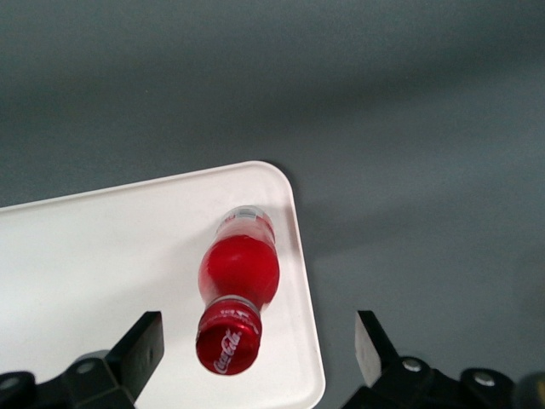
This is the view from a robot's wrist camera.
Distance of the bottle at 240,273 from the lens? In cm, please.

18.3

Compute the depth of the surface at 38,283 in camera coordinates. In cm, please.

30.5

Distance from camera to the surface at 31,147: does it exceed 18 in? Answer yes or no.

no

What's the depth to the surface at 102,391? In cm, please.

8.1

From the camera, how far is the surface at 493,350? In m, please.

0.358

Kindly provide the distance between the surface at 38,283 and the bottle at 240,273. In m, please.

0.239

